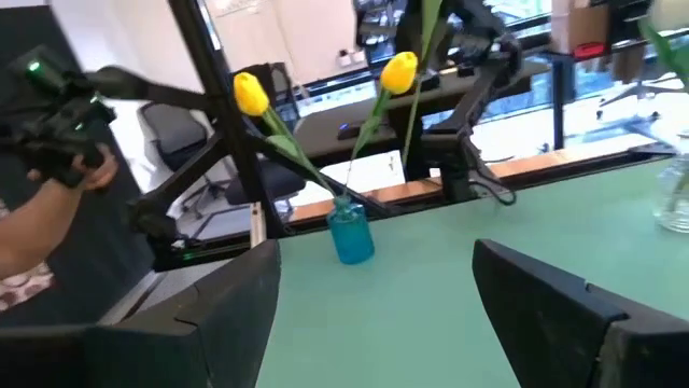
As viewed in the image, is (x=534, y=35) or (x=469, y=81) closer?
(x=469, y=81)

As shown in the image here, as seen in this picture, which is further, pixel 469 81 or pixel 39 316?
pixel 39 316

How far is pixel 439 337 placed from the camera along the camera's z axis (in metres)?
0.402

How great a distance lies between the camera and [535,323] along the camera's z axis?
0.253 feet

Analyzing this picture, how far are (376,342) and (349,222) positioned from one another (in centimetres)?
19.3

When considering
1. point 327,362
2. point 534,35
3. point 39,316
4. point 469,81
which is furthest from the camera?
point 534,35

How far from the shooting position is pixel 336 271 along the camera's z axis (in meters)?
0.569

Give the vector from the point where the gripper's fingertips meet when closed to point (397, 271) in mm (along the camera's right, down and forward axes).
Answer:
(60, 98, 420)

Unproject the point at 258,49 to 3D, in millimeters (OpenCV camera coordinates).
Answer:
(-738, -1156, 2778)

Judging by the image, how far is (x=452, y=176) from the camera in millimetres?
628

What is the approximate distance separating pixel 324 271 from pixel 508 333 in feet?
1.662

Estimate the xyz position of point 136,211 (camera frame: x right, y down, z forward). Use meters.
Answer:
(-0.399, 0.033, 0.643)

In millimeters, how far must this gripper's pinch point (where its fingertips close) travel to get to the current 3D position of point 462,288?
394

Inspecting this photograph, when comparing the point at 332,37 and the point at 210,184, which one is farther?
the point at 210,184

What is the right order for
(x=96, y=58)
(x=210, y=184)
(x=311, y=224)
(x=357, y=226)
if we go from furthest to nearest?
(x=210, y=184), (x=96, y=58), (x=311, y=224), (x=357, y=226)

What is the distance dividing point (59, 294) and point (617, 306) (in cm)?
249.4

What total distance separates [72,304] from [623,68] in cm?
405.3

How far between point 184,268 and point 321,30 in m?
2.458

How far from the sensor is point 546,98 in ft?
8.725

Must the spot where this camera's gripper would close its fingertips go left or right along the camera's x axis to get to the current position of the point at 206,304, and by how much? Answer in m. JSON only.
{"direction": "left", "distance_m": 0.037}

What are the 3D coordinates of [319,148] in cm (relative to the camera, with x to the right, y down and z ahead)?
(-9.5, -13.6, 103.7)

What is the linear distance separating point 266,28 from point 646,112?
3.160 metres

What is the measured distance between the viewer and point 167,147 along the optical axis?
318.1cm

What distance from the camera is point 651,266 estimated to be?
41.5 centimetres

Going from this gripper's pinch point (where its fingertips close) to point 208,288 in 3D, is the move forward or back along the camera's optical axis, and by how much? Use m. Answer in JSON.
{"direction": "back", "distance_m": 0.038}

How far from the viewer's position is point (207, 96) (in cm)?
57.8

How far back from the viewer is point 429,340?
1.322 ft
